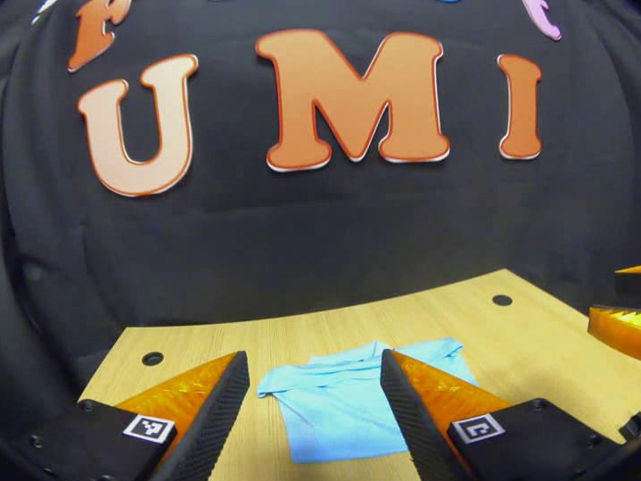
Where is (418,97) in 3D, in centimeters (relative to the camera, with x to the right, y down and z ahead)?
(20.1, -32.6, 48.7)

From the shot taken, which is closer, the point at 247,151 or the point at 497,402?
the point at 497,402

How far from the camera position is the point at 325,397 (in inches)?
16.31

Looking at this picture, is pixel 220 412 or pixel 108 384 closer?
pixel 220 412

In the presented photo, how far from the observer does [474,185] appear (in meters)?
0.59

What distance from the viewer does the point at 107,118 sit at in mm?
423

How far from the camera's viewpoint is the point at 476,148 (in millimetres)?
546

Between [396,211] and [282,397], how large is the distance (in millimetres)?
486

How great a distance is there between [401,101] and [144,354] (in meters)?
0.87

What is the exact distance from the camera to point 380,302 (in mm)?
733

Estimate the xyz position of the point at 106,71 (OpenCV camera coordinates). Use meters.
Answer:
(-0.456, -0.406, 0.372)

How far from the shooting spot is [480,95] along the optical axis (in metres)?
0.48

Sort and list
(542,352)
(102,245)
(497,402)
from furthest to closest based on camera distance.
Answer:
(102,245)
(542,352)
(497,402)

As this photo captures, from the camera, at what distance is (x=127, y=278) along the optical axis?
1.977 ft

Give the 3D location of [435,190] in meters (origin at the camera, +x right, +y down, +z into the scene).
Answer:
(0.261, -0.127, 0.599)

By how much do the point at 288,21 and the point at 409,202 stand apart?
51.0cm

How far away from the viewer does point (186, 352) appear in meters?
0.58

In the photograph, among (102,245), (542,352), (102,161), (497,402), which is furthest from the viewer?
(102,245)

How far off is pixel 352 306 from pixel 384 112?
0.53m

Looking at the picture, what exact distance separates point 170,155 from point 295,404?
1.887 ft

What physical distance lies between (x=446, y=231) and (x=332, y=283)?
31.5cm

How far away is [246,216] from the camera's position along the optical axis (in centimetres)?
57.1

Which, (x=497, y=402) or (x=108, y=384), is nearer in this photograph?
(x=497, y=402)
